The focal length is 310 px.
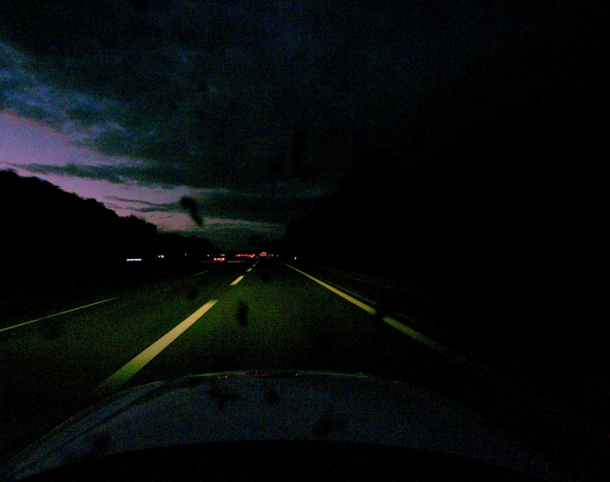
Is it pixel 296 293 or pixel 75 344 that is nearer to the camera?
pixel 75 344

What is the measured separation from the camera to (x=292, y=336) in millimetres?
5720

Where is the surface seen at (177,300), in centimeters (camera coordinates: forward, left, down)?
(1019, 439, 201)

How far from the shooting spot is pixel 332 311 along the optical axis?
8.18m

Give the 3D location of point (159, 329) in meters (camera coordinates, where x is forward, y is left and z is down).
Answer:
(6.07, 3.02, 1.82)

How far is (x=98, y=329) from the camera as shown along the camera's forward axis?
19.9 ft

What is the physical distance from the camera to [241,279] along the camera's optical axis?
61.3 feet

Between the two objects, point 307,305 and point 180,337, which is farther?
point 307,305

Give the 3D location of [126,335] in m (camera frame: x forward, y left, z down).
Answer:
(5.60, 3.48, 1.81)

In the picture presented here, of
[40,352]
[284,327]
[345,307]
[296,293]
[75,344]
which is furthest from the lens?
[296,293]

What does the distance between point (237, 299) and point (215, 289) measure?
3.36 meters

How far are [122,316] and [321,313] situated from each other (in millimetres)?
5062

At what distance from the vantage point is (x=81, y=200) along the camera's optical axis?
6102 cm

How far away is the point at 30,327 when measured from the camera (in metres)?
6.07

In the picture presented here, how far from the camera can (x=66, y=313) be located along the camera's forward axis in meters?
7.83

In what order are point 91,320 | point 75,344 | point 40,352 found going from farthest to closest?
point 91,320 > point 75,344 > point 40,352

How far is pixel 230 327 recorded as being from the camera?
6.30 m

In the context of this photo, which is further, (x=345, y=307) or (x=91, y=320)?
(x=345, y=307)

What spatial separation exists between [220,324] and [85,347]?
8.46 ft

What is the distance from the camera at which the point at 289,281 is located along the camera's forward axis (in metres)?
17.2

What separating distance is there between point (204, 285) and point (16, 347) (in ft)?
34.5

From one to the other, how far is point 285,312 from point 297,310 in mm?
360

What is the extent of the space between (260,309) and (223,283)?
8.40 metres
